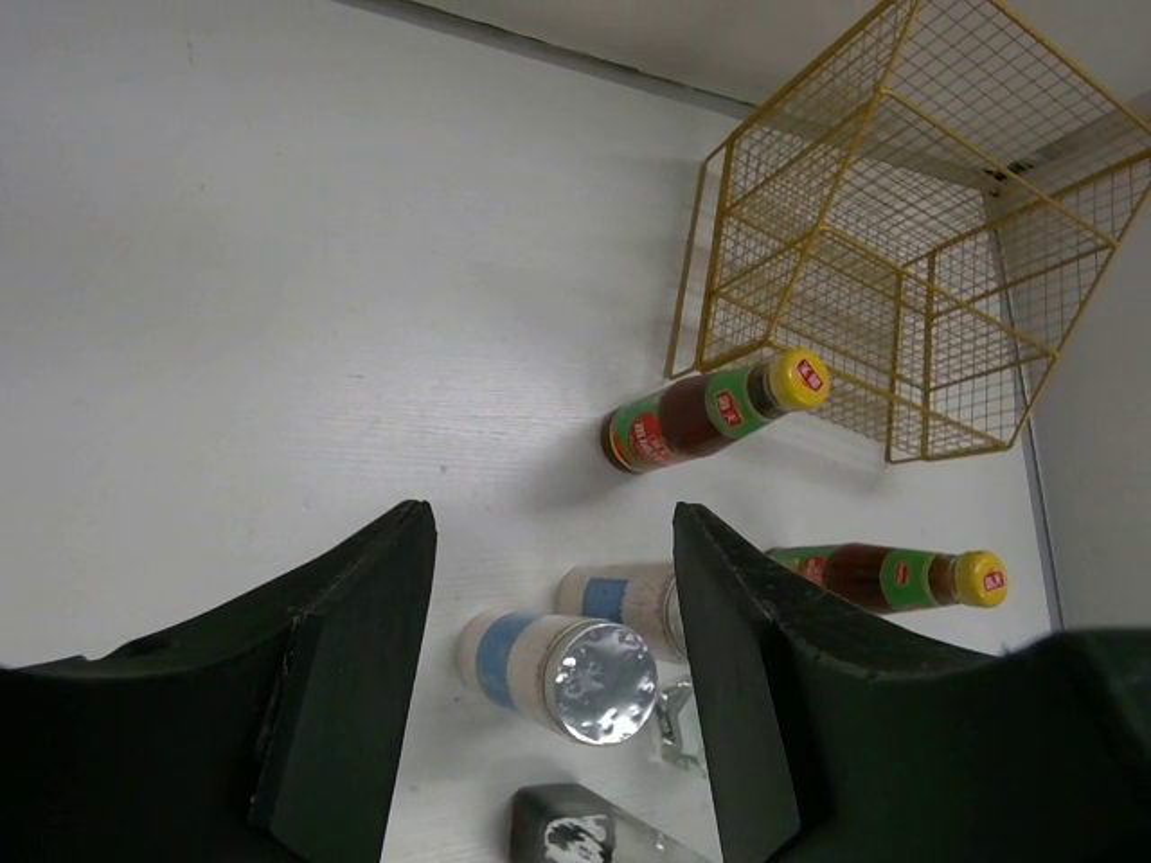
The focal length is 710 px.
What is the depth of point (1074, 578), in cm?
76.3
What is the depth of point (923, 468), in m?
0.683
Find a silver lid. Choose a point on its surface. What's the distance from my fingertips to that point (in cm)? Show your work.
Where the fingertips would meet: at (552, 518), depth ≈ 14.9 cm
Silver lid: at (601, 682), depth ≈ 33.1 cm
Ahead = object depth − fingertip depth = 33.1 − 14.9 = 18.2 cm
Right of the fingertips ≈ 1.6 cm
Down from the fingertips ≈ 9.7 cm
Straight-line distance = √(ahead² + right² + down²) = √(18.2² + 1.6² + 9.7²) = 20.7 cm
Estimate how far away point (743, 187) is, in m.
0.620
